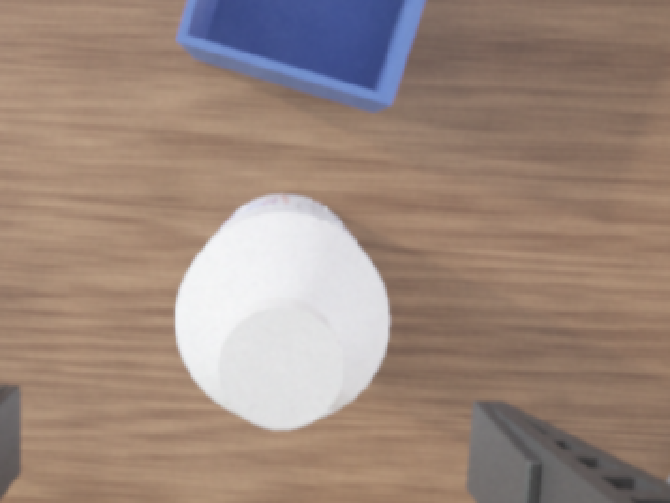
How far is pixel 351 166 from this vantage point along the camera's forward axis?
13.33 inches

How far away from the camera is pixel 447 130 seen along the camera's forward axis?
0.339 metres

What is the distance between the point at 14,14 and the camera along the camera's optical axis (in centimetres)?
32.1

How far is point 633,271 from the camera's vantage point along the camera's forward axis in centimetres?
35.2

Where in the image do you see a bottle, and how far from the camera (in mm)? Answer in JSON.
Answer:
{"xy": [282, 335], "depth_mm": 180}

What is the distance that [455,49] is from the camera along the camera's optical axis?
13.19 inches

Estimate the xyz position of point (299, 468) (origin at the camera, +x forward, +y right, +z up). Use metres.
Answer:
(0.355, -0.017, -0.101)

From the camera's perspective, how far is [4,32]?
0.321 m

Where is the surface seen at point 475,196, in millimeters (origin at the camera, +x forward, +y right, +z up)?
(344, 61, 24)

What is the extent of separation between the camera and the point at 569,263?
1.149ft

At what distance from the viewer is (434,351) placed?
0.352m

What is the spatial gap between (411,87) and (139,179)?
12.5 centimetres
